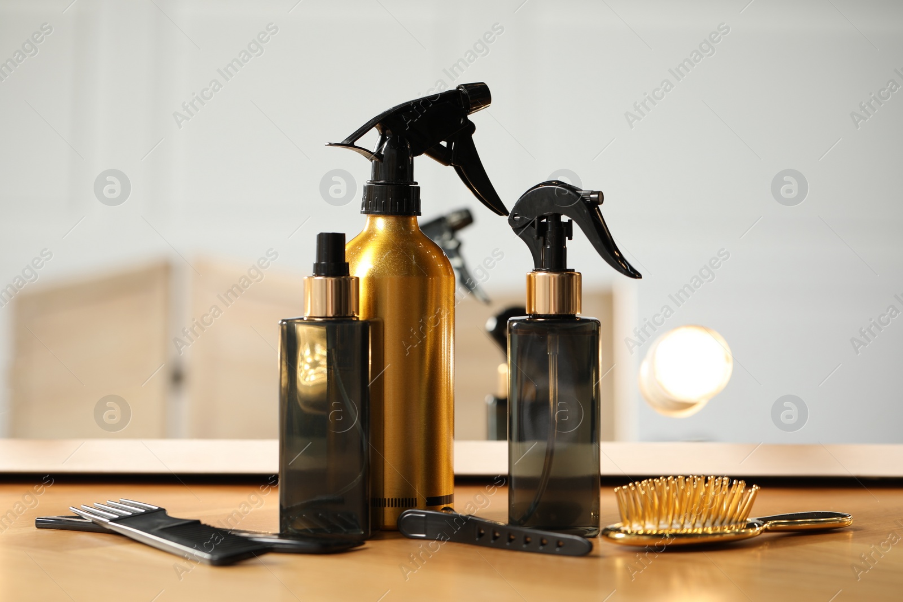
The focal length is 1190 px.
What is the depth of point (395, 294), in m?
0.665
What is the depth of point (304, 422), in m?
0.631
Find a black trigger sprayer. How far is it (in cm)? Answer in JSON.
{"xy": [557, 367], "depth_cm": 64.4}
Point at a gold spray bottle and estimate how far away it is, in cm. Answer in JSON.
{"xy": [413, 299], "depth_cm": 66.7}
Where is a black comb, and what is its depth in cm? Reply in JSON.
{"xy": [171, 532], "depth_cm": 62.5}
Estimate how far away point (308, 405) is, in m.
0.631
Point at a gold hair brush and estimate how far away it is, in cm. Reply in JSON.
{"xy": [702, 514], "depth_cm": 62.2}
